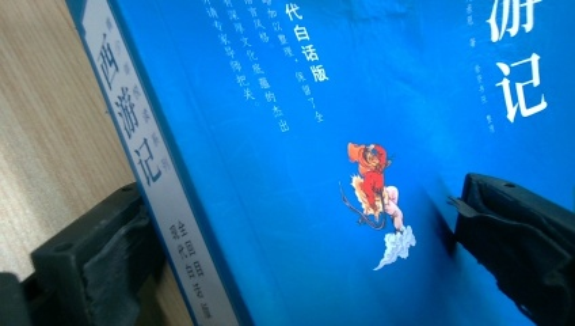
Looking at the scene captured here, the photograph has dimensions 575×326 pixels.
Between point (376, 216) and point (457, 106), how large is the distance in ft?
0.172

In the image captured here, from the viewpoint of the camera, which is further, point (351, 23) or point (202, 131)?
point (351, 23)

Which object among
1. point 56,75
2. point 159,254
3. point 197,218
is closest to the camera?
point 197,218

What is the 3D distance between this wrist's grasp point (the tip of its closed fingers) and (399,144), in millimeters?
39

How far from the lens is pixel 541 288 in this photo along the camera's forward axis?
0.205 ft

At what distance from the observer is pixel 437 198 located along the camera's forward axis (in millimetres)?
87

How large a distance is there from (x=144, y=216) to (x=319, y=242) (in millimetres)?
42

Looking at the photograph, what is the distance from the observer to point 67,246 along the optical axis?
0.173ft

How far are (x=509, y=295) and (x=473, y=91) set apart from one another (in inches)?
2.56

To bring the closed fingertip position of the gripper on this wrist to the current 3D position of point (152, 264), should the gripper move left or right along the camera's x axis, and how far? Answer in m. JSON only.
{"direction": "left", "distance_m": 0.043}

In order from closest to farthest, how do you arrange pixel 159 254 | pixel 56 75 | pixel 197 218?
pixel 197 218, pixel 159 254, pixel 56 75

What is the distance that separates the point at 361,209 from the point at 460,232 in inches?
1.32

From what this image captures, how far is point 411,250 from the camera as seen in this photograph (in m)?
0.078

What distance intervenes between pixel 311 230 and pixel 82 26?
6.7 centimetres

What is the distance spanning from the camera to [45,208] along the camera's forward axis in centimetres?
8.3

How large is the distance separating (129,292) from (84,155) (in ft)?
0.173

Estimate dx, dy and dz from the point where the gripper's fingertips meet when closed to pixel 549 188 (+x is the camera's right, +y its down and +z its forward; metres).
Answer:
(0.096, 0.004, 0.005)

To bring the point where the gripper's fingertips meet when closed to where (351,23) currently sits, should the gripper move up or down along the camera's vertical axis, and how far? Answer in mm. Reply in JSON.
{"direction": "up", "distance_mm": 45}

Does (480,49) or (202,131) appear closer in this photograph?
(202,131)

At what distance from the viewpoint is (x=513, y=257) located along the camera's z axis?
0.068 m

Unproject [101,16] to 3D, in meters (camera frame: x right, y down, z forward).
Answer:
(-0.036, -0.029, 0.057)

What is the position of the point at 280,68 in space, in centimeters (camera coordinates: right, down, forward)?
(-0.2, -2.2, 6.9)

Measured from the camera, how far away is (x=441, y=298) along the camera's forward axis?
0.079 meters

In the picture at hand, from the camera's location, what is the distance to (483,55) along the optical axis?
103mm

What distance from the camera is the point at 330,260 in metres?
0.065

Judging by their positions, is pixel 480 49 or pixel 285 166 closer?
pixel 285 166

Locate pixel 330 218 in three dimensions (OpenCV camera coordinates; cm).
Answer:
(1.0, 1.3, 6.7)
